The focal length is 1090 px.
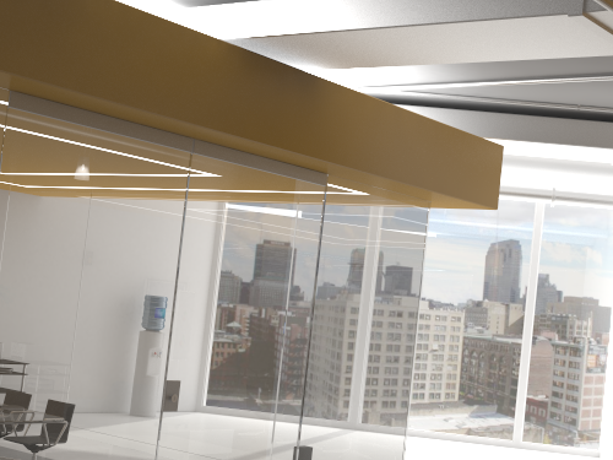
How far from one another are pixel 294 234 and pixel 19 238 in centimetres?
288

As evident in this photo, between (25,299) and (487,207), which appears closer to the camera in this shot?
(25,299)

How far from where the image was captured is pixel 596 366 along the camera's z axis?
1825cm

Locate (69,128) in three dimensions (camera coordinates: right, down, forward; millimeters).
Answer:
(-1700, -731, 8048)

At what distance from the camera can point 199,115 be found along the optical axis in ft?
27.3

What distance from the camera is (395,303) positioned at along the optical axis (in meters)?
11.1

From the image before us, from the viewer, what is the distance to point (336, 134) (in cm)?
954

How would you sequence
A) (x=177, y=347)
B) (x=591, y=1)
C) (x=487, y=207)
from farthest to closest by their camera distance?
(x=487, y=207) → (x=177, y=347) → (x=591, y=1)

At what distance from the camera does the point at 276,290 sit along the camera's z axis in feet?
32.1

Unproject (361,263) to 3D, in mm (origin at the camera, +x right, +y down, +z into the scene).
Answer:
(538, 326, 10669)

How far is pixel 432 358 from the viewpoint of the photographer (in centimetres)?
1877

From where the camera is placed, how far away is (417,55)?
27.5 ft

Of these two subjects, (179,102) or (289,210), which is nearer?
(179,102)

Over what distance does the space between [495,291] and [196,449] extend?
10.5 m

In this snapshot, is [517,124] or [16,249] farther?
[517,124]

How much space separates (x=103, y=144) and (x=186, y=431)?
246 centimetres

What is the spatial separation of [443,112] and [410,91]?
1.62 ft

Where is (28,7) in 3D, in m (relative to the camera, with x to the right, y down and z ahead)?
(-1.76, -1.41, 7.17)

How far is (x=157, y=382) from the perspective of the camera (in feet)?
28.7

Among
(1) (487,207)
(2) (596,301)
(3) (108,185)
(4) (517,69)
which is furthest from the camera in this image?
(2) (596,301)

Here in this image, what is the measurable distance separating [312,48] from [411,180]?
226 centimetres

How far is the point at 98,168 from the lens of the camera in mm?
8261

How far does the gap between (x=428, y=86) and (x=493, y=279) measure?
312 inches
